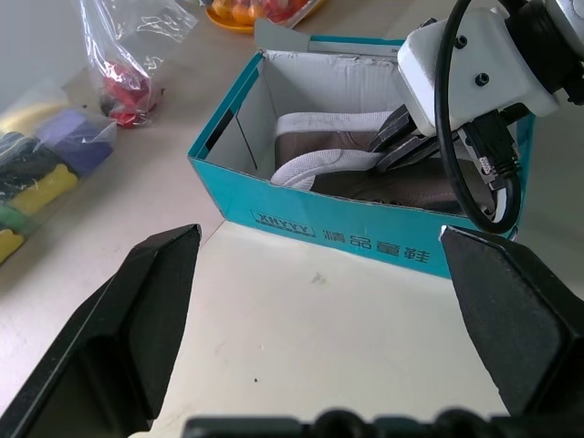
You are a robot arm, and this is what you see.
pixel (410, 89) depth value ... 16.8 centimetres
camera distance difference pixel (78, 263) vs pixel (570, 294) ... 28.0 centimetres
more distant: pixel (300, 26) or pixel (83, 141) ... pixel (300, 26)
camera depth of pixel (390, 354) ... 24.3 centimetres
